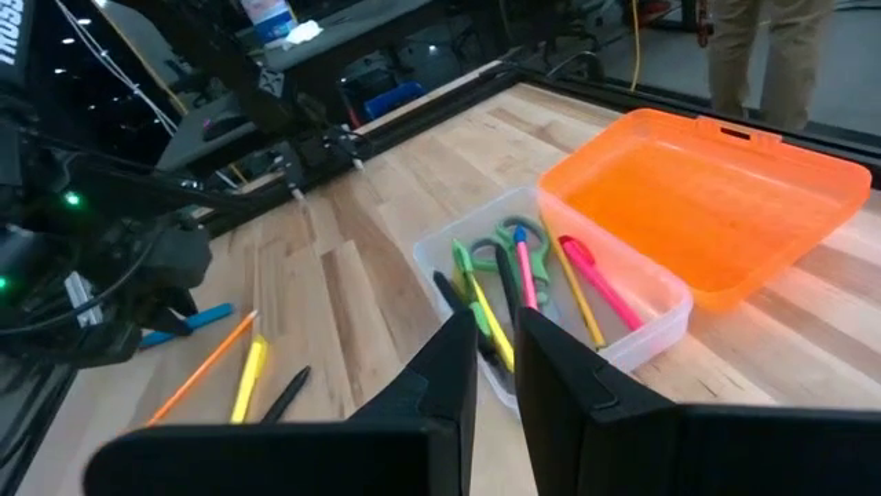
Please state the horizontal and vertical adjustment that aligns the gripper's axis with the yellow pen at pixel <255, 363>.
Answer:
The in-plane displacement from the gripper axis to the yellow pen at pixel <255, 363> amounts to 18.7 centimetres left and 18.4 centimetres down.
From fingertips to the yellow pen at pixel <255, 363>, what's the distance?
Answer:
Estimated at 36.0 centimetres.
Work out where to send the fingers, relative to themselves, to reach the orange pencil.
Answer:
Shift 23.0 centimetres left, 18.6 centimetres down and 31.6 centimetres forward.
